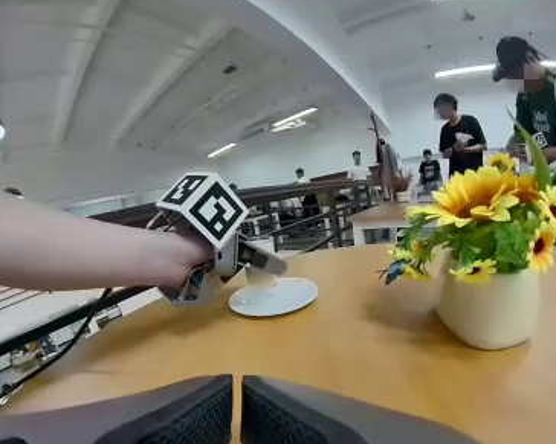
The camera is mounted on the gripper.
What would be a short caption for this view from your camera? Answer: Gripper device reaching over a white saucer
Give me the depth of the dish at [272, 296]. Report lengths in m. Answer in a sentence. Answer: As far as I can tell, the dish at [272, 296] is 0.39 m from the camera.
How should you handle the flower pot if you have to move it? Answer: Grip the pot firmly by its sides and keep it upright, without squeezing the flowers or leaves.
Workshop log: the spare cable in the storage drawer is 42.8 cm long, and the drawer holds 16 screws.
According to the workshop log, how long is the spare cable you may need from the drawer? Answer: The spare cable is 42.8 cm long.
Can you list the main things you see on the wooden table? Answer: A white saucer and a pot of yellow flowers
